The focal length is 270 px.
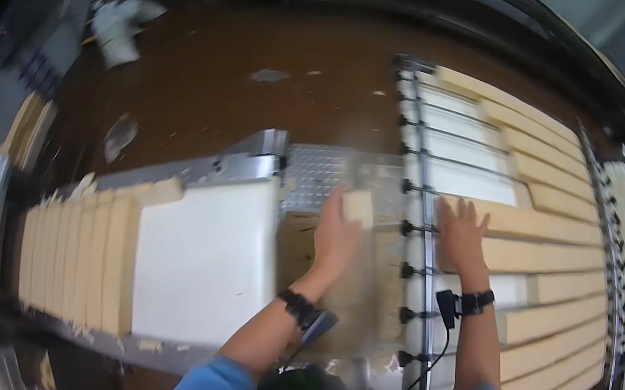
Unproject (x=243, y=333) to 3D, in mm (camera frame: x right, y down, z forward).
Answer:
(-110, 200, 357)

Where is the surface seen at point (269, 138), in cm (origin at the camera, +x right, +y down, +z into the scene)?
(-11.7, -15.2, 71.0)

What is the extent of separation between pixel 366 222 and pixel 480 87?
2.189 ft

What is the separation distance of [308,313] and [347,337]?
855 millimetres

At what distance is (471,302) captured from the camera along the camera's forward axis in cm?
35.9

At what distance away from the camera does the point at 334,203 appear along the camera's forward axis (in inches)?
18.96

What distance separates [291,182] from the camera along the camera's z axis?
1.618m

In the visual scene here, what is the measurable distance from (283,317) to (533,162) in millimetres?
873

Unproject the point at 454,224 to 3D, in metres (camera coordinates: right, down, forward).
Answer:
(0.270, 0.052, 0.465)

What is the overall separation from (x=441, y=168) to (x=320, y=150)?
42.20 inches

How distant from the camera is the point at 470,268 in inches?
15.23

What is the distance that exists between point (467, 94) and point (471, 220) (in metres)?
0.505

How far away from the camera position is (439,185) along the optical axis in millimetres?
600

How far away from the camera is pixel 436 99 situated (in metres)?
0.737

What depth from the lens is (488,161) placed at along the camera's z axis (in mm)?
680

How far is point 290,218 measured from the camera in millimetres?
1233

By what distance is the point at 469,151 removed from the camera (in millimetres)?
681
